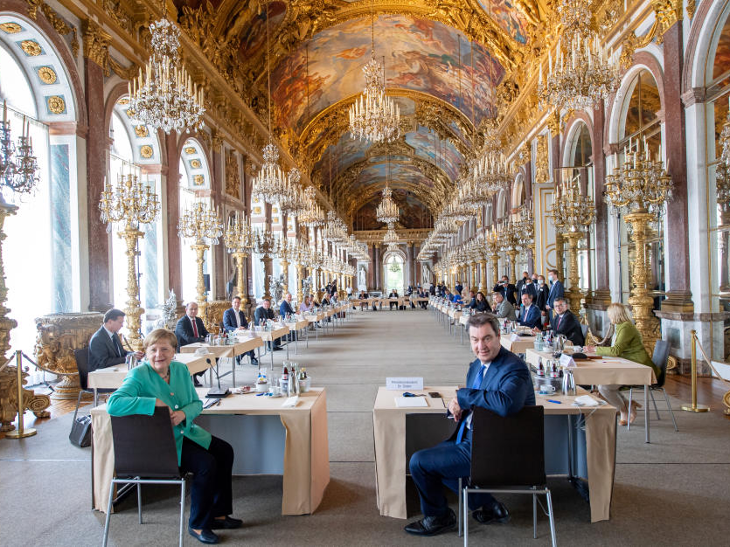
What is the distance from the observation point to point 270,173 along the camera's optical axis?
39.2ft

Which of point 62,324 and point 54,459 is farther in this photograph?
point 62,324

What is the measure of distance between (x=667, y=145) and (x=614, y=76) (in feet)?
9.03

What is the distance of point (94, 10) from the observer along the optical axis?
8742mm

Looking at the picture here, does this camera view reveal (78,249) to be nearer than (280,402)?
No

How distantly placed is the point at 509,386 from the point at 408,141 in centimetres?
3057

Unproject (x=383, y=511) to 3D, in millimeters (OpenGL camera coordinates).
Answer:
(123, -1609, -3602)

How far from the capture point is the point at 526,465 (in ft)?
9.48

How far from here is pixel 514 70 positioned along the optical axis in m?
16.8

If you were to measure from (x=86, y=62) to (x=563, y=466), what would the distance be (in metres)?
9.07

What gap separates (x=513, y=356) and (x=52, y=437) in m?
4.90

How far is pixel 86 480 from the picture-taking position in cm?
433

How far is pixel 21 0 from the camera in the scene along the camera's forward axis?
7088mm

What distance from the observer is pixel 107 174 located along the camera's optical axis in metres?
9.30

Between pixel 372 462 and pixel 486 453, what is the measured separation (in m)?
2.00

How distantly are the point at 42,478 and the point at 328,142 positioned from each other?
25.9 m

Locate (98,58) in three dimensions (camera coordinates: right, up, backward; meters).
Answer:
(-4.49, 3.61, -8.91)

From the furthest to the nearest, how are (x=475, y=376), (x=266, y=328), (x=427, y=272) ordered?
(x=427, y=272)
(x=266, y=328)
(x=475, y=376)

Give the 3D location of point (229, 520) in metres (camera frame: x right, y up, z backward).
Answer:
(-0.89, -1.62, -3.48)

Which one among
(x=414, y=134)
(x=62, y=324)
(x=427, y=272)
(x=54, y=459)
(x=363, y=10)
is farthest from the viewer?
(x=427, y=272)

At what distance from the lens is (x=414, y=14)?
17556mm

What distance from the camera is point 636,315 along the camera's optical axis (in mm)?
8255
